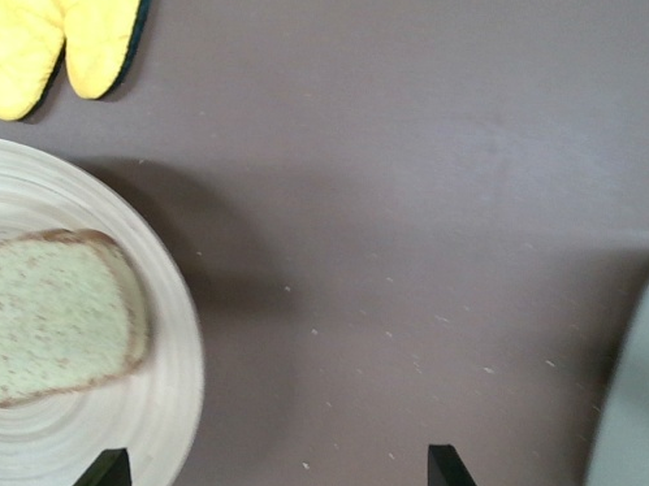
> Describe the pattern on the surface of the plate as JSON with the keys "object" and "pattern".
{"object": "plate", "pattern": "concentric rings"}
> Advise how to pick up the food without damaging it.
Grip it gently by the crust.
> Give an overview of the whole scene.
A slice of bread sits on a round, pale plate at the left of a grayish-brown surface scattered with small crumbs. A yellow padded item with dark edging is in the top left corner, and part of a pale gray-green object shows at the right edge. Two dark gripper tips are visible at the bottom.
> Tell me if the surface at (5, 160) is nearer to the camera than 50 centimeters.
yes
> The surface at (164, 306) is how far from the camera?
about 36.9 centimeters
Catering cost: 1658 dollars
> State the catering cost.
The catering cost is 1658 dollars.
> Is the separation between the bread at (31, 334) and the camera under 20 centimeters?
no
